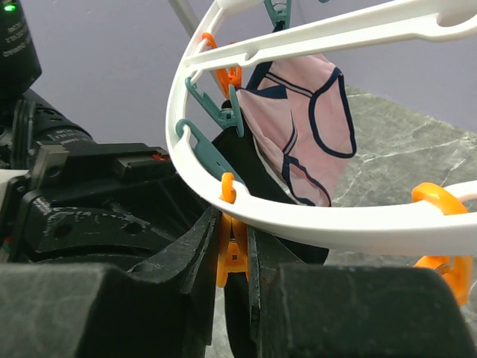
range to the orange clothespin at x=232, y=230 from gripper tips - 2.0 centimeters.
